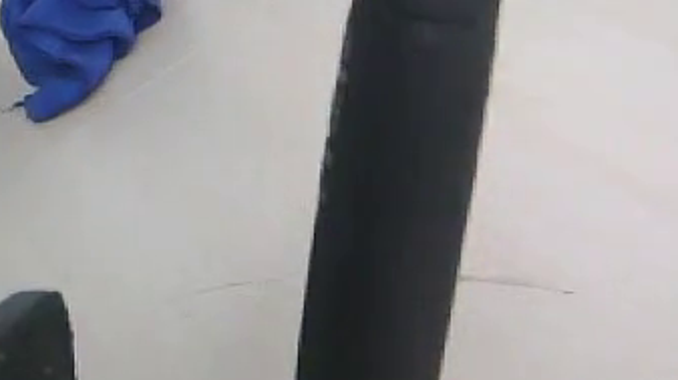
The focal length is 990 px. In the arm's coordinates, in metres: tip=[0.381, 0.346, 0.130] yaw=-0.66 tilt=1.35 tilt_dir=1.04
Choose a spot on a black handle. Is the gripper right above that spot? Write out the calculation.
Black handle: pixel (401, 161)
Spot straight below the gripper: (389, 360)
Gap right in the picture ≈ 0.012 m
Gap up in the picture ≈ 0.008 m
Picture right, in the arm's axes = (cos(yaw), sin(yaw)) = (cos(-0.66), sin(-0.66)) = (0.790, -0.613)
Picture up, in the arm's axes = (-sin(yaw), cos(yaw)) = (0.613, 0.790)
Move = gap right × picture right + gap up × picture up = 0.012 × (0.790, -0.613) + 0.008 × (0.613, 0.790) = (0.014, -0.001) m
New position = tip + move = (0.381, 0.346) + (0.014, -0.001) = (0.395, 0.345) m
Distance to move = √(0.014² + (-0.001)²) = 0.014 m
Lined up (within 0.02 m)? 0.014 < 0.02, so yes
